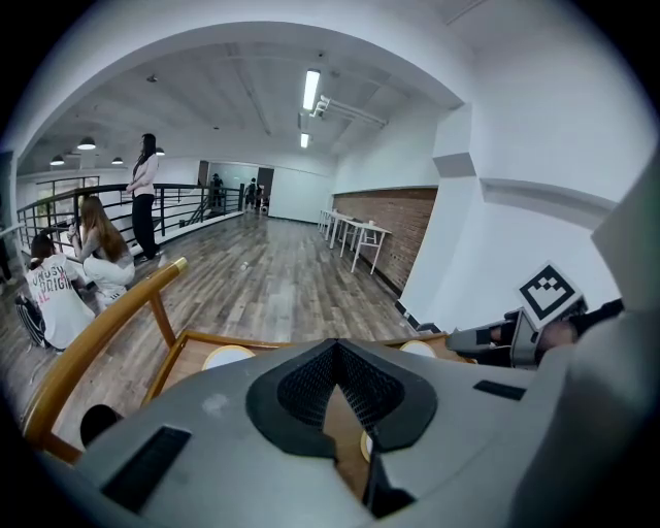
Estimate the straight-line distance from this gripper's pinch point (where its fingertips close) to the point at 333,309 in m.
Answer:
1.42

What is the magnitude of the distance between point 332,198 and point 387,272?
416.3 centimetres

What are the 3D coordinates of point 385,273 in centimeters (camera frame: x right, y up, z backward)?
(80.0, -14.8, -235.5)

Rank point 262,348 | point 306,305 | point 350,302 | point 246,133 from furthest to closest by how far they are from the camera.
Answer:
point 246,133 > point 350,302 > point 306,305 > point 262,348

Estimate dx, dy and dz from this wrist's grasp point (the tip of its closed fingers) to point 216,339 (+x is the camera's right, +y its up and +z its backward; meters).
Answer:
(-0.220, -0.083, -0.117)

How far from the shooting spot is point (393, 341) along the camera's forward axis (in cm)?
32.7

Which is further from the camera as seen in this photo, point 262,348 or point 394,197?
point 394,197

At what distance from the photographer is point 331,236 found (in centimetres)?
457.7

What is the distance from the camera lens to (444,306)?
1.15 meters

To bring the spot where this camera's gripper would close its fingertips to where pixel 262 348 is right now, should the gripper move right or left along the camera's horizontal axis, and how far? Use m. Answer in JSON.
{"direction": "left", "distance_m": 0.136}

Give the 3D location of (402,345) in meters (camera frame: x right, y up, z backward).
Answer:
(0.159, -0.189, -0.320)

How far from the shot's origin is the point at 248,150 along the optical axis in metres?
4.03

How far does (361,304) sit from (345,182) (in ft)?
12.61

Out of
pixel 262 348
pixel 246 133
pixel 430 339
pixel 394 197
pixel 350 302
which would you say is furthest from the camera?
pixel 246 133

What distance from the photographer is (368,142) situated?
2.97 m

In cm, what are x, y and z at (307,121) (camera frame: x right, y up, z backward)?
(-57.4, 320.2, -274.6)

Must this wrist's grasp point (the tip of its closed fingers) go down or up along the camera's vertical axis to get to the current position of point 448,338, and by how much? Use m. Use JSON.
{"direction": "down", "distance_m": 0.156}

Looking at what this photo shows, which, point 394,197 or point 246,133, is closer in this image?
point 394,197

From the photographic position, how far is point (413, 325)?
142.2 centimetres

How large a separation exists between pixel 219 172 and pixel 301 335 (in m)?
5.81

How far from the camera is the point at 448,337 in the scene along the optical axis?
1.188 ft

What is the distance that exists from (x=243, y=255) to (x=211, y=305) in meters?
1.22

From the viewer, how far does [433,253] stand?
131.7cm

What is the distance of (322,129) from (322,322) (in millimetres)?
4900

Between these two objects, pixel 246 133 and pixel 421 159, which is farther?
pixel 246 133

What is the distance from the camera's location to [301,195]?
202.26 inches

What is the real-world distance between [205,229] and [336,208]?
404.7 cm
